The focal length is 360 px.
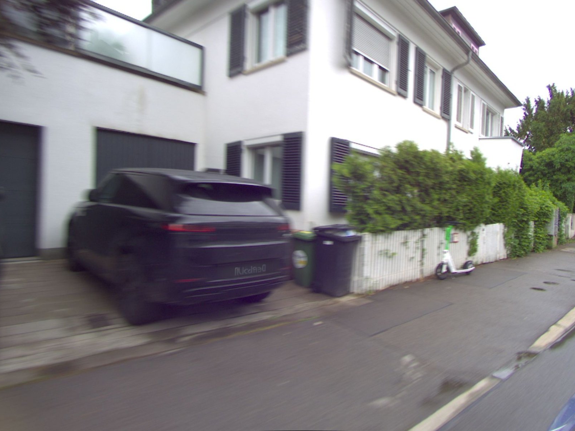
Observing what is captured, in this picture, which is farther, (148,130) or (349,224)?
(148,130)

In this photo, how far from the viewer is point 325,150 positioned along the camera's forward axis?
7.26 m

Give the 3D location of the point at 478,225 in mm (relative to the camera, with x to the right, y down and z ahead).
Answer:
(4735, 236, 8628)

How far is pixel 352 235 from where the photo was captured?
224 inches

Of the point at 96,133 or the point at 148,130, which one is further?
the point at 148,130

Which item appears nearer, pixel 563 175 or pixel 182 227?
pixel 182 227

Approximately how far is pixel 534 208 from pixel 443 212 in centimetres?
520

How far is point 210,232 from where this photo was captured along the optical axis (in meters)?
3.71

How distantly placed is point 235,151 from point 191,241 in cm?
504

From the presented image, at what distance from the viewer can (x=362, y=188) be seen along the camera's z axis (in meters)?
6.20

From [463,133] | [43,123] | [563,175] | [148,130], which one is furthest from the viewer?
[563,175]

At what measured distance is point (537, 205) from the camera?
11.6 m

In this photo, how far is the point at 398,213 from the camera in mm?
6441

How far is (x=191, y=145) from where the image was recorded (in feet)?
30.4

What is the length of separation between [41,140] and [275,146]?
465 cm

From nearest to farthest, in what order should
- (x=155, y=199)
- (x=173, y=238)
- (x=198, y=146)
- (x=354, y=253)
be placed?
(x=173, y=238), (x=155, y=199), (x=354, y=253), (x=198, y=146)

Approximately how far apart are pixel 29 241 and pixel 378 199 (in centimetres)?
677

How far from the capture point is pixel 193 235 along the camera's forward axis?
3703 millimetres

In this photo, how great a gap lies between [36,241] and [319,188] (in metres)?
5.71

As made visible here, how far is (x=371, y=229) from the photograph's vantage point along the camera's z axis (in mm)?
5963

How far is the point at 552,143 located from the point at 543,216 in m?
12.1

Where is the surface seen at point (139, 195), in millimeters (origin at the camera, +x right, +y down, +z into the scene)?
(-1799, -237, 4441)

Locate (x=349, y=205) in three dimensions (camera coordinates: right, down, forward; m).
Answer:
(1.11, -0.17, 6.26)
